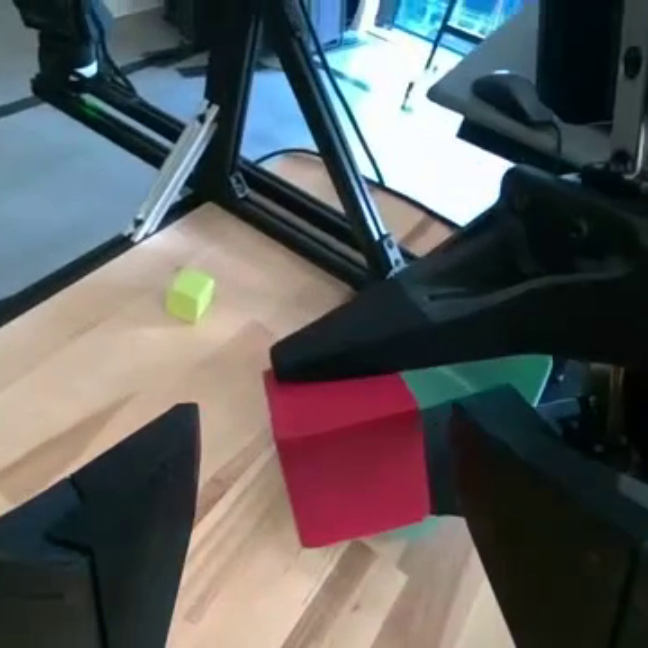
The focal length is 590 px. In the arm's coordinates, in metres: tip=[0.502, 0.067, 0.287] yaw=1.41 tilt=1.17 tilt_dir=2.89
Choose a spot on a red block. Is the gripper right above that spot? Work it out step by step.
Red block: pixel (346, 422)
Going straight down, the gripper lands at: (314, 462)
Gap right in the image ~ 0.005 m
Gap up in the image ~ 0.006 m
Image right, in the arm's axes = (cos(yaw), sin(yaw)) = (cos(1.41), sin(1.41)) = (0.160, 0.987)
Image up, in the arm's axes = (-sin(yaw), cos(yaw)) = (-0.987, 0.160)
Move = gap right * image right + gap up * image up = 0.005 * (0.160, 0.987) + 0.006 * (-0.987, 0.160) = (-0.005, 0.006) m
New position = tip + move = (0.502, 0.067) + (-0.005, 0.006) = (0.497, 0.073) m
Distance to move = sqrt((-0.005)**2 + 0.006**2) = 0.008 m
Lined up (within 0.02 m)? 0.008 < 0.02, so yes
